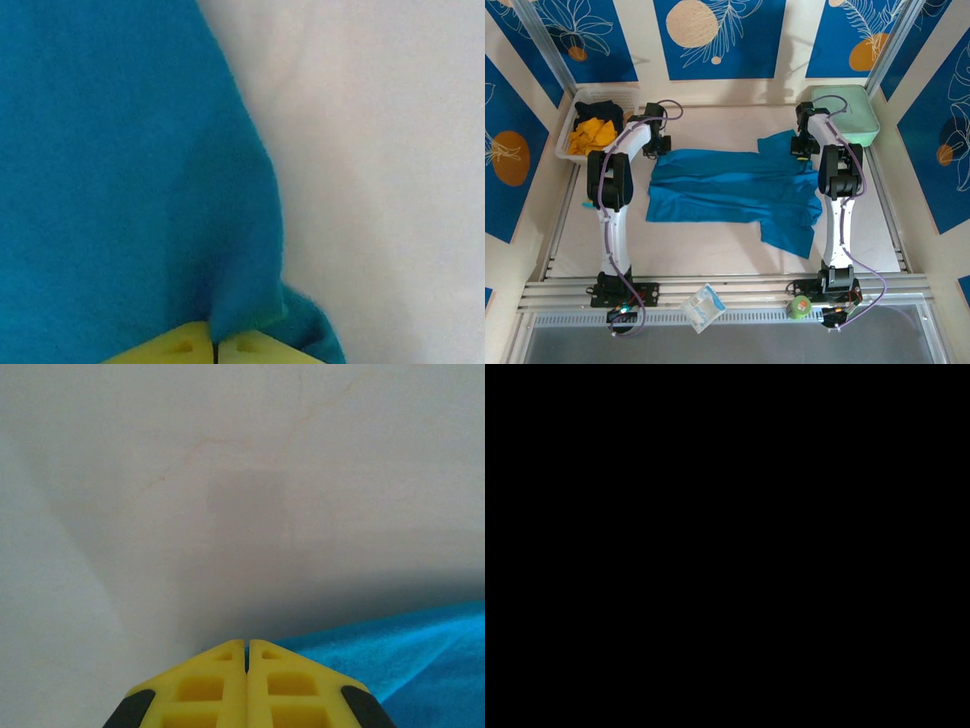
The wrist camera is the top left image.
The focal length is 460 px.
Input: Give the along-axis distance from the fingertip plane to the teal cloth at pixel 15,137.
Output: approximately 0.8 inches
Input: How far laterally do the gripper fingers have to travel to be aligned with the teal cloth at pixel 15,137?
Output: 1.6 inches left
